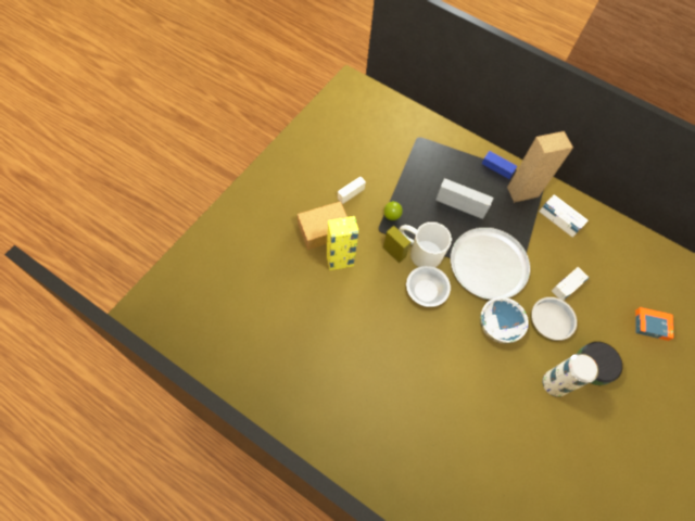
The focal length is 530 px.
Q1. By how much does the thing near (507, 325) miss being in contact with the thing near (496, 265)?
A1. 0.010 metres

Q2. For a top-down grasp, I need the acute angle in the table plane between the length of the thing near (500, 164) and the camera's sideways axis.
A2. 34°

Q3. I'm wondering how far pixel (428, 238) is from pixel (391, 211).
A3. 0.103 metres

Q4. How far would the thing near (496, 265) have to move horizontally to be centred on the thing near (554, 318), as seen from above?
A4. 0.176 metres

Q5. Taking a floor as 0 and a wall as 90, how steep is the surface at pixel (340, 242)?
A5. 90°

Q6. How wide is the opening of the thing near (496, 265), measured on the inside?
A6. 0.171 metres

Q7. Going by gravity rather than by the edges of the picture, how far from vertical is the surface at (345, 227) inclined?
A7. 90°

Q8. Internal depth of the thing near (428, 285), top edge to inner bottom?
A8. 0.026 metres

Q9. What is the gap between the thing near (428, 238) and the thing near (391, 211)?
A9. 0.040 metres

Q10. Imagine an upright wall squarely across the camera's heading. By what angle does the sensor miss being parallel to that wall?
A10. 64°

